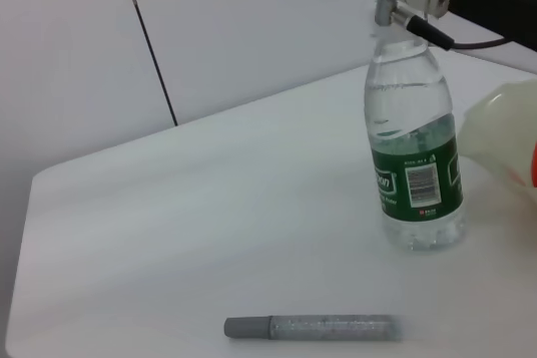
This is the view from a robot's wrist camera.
Operator: How wide is the grey art knife at pixel (310, 327), for grasping purposes?
Robot: 1.5 cm
Operator: Is the pale fruit plate at pixel (504, 138) or the grey art knife at pixel (310, 327) the nearer one?
A. the grey art knife
B. the pale fruit plate
Robot: A.
Operator: Can you estimate how long the grey art knife at pixel (310, 327) is?
A. 16.6 cm
B. 11.4 cm
Robot: B.
Operator: Estimate how far the bottle at pixel (415, 162) lies from the grey art knife at pixel (310, 327) in the physical scene.
A. 6.7 cm
B. 3.5 cm
C. 12.8 cm
Robot: C.
